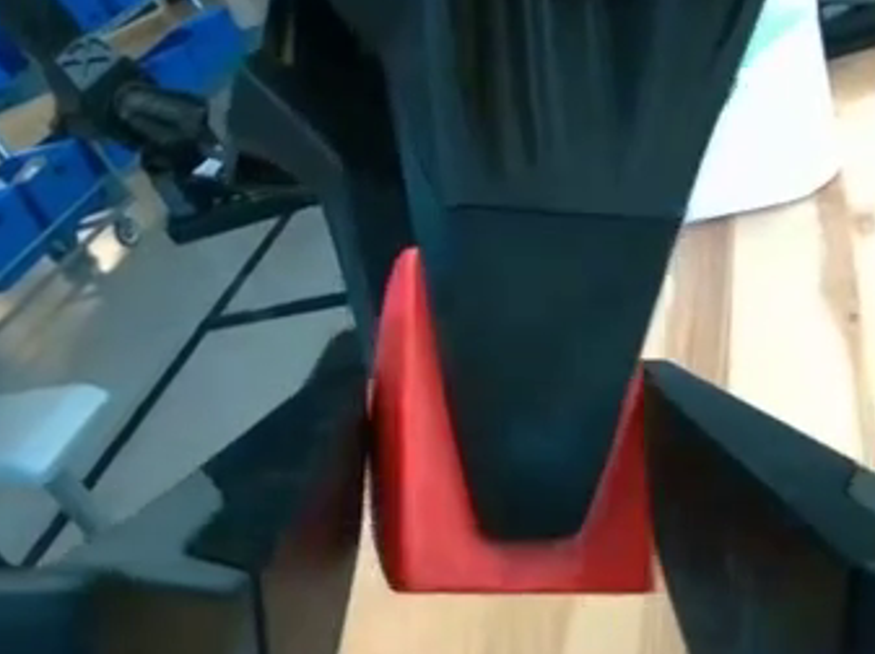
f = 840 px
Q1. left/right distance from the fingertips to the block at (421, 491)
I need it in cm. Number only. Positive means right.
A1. -1.0

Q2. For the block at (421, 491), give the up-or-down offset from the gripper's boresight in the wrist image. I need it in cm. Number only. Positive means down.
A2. 0.1

